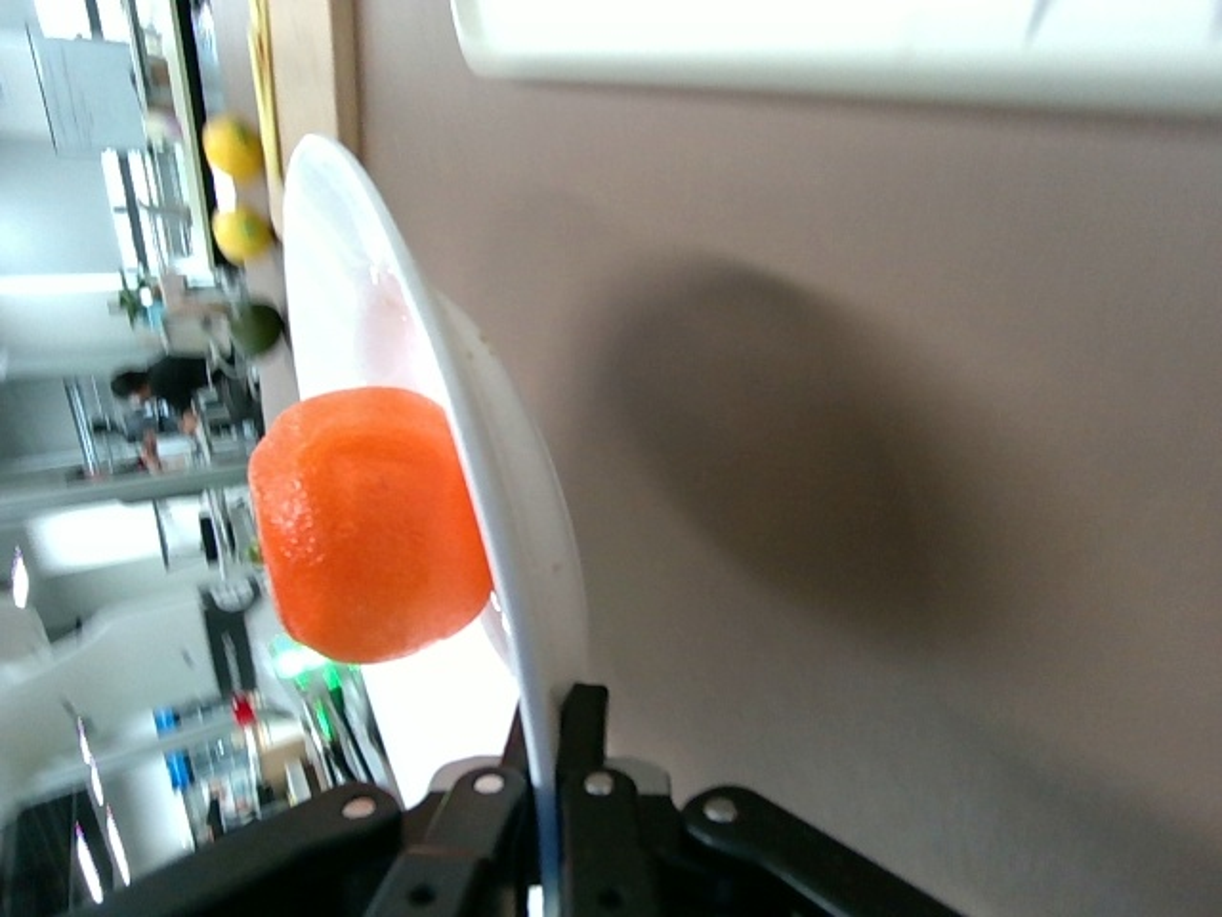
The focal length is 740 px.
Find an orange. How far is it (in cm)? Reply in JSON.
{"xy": [375, 558], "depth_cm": 17.1}
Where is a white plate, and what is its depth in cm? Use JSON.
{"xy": [371, 325], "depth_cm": 23.6}
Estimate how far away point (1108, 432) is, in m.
0.131
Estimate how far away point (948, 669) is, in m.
0.168
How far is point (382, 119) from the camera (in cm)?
46.7
